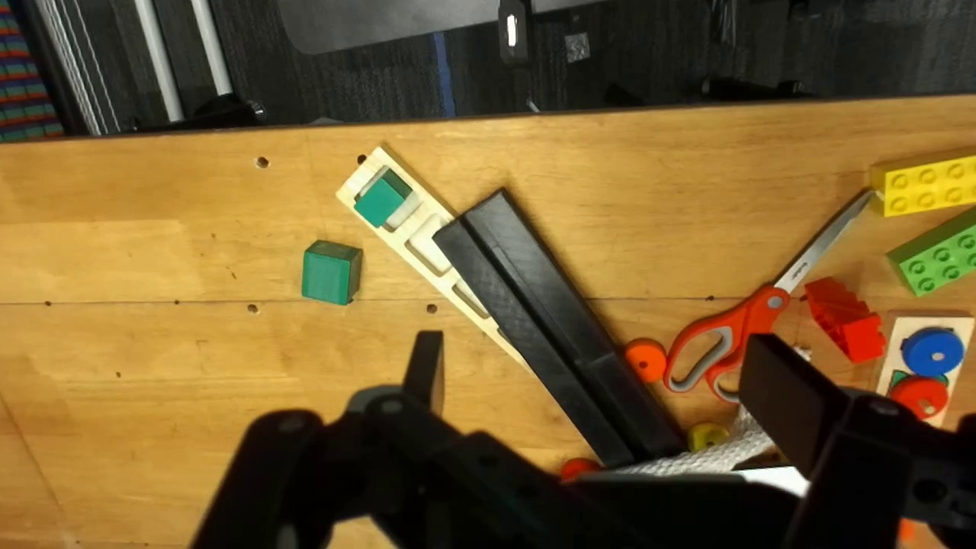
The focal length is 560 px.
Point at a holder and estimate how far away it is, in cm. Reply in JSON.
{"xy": [906, 327], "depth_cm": 41.2}
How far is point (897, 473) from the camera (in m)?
0.088
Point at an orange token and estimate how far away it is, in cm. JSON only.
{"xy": [646, 361], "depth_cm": 44.8}
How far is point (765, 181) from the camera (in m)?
0.390
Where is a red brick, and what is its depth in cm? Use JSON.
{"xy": [845, 319], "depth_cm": 36.7}
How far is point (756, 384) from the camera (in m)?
0.152
